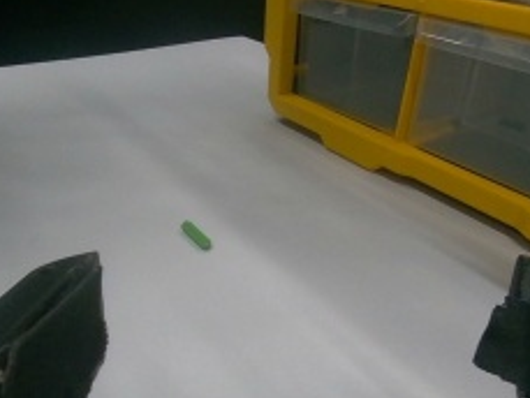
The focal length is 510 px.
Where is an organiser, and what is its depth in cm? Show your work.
Location: (510, 121)
Endpoints: (472, 168), (527, 40)
Size in the image = sqrt((527 - 472)^2 + (168 - 40)^2) = 139 px
Physical size ≈ 7.9 cm
Depth = focal length * physical size / size in the image = 510 * 7.9 / 139 = 29.0 cm
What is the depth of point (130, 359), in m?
0.215
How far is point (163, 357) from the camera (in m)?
0.217
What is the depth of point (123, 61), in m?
0.591
